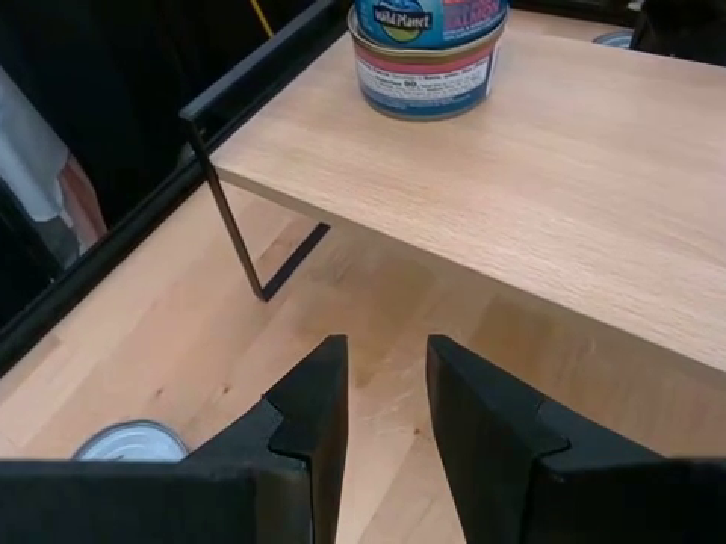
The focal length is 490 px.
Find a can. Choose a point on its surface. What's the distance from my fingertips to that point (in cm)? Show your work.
Where the fingertips would meet: at (380, 362), depth ≈ 11.0 cm
Can: at (424, 83), depth ≈ 26.4 cm
Ahead = object depth - fingertip depth = 26.4 - 11.0 = 15.4 cm
Right of the fingertips ≈ 3.8 cm
Down from the fingertips ≈ -12.4 cm
Straight-line distance = √(ahead² + right² + down²) = √(15.4² + 3.8² + (-12.4)²) = 20.1 cm
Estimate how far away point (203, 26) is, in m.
1.724
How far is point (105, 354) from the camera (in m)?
0.397
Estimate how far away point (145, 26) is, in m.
1.526
